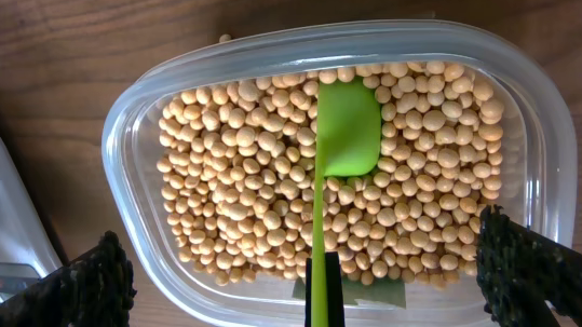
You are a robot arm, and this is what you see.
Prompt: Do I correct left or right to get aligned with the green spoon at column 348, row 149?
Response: Confirmed: right.

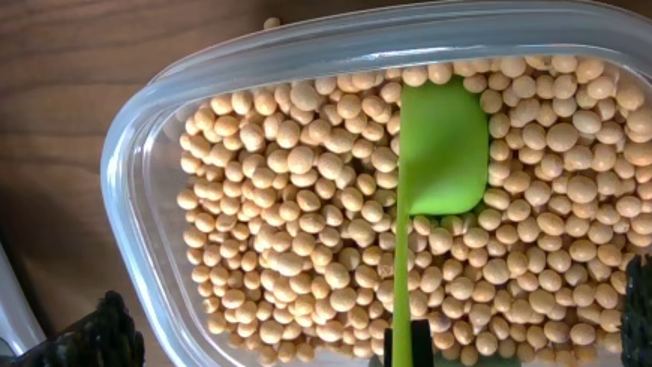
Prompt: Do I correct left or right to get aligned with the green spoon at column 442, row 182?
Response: Confirmed: right.

